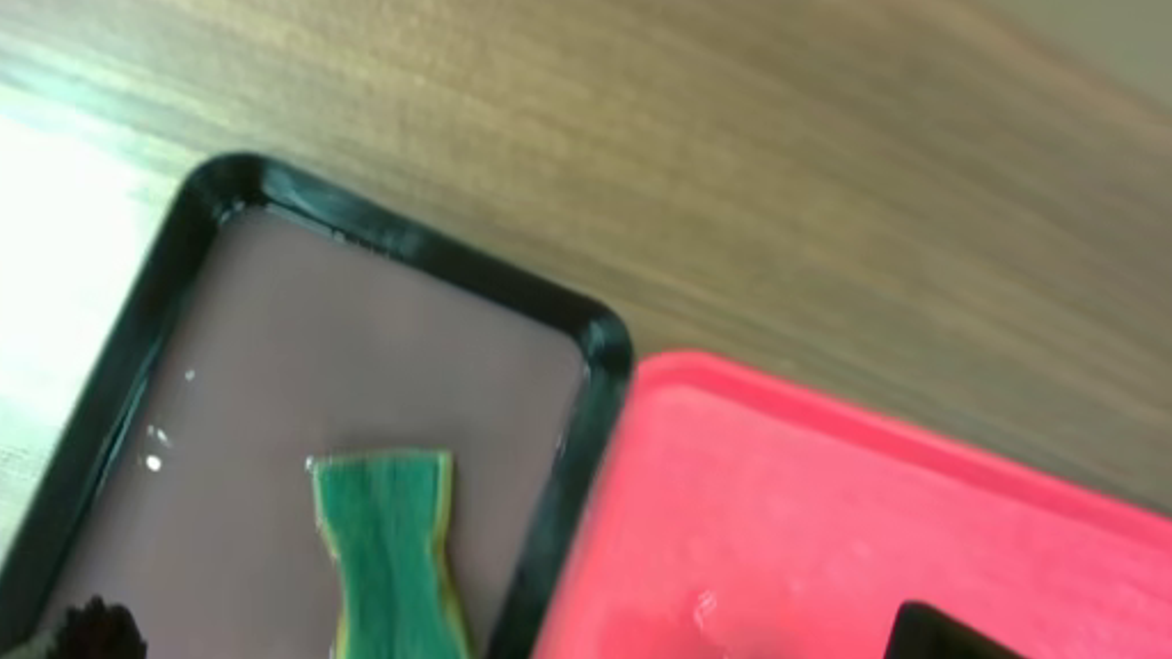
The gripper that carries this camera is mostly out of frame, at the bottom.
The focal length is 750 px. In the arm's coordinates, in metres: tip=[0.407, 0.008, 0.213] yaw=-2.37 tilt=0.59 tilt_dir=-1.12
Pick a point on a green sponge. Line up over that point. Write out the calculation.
Green sponge: pixel (392, 568)
Where the gripper would land: (410, 519)
Gap right in the picture ≈ -0.005 m
Gap up in the picture ≈ -0.018 m
Picture right, in the arm's axes = (cos(yaw), sin(yaw)) = (cos(-2.37), sin(-2.37)) = (-0.717, -0.697)
Picture up, in the arm's axes = (-sin(yaw), cos(yaw)) = (0.697, -0.717)
Move = gap right × picture right + gap up × picture up = -0.005 × (-0.717, -0.697) + (-0.018) × (0.697, -0.717) = (-0.009, 0.016) m
Target = tip + move = (0.407, 0.008) + (-0.009, 0.016) = (0.398, 0.024) m
Distance to move = √((-0.009)² + 0.016²) = 0.018 m
Lined up before the move (within 0.02 m)? 0.018 < 0.02, so yes
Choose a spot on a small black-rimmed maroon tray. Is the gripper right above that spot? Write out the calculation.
Small black-rimmed maroon tray: pixel (241, 332)
Where the gripper would land: (410, 519)
Gap right in the picture ≈ -0.068 m
Gap up in the picture ≈ 0.075 m
Picture right, in the arm's axes = (cos(yaw), sin(yaw)) = (cos(-2.37), sin(-2.37)) = (-0.717, -0.697)
Picture up, in the arm's axes = (-sin(yaw), cos(yaw)) = (0.697, -0.717)
Move = gap right × picture right + gap up × picture up = -0.068 × (-0.717, -0.697) + 0.075 × (0.697, -0.717) = (0.101, -0.006) m
Target = tip + move = (0.407, 0.008) + (0.101, -0.006) = (0.508, 0.002) m
Distance to move = √(0.101² + (-0.006)²) = 0.101 m
Lined up (within 0.02 m)? 0.101 ≥ 0.02, so no
